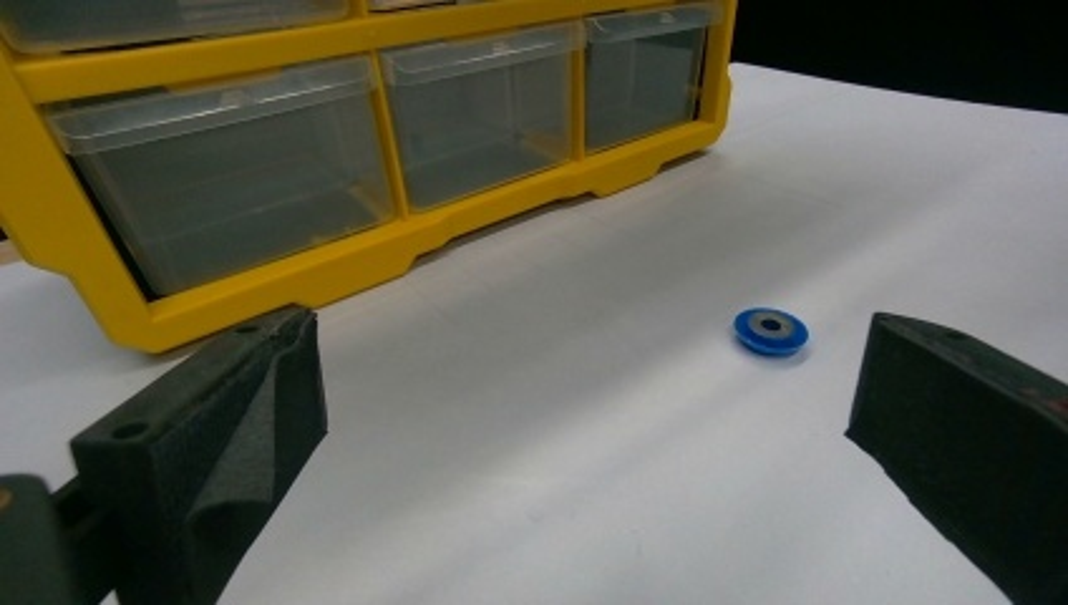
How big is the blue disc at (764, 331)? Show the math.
Actual span ≈ 2.8 cm
Edge pixels: (736, 331), (807, 331)
Span in pixels = 807 − 736 = 71 px
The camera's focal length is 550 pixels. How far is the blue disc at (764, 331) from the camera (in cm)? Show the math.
Depth = focal length × actual span / span in pixels = 550 × 2.8 / 71 = 21.7 cm
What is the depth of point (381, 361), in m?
0.227
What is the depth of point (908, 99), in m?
0.506
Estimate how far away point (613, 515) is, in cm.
16.3
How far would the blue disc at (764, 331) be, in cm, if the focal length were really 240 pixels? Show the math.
Depth = focal length × actual span / span in pixels = 240 × 2.8 / 71 = 9.5 cm
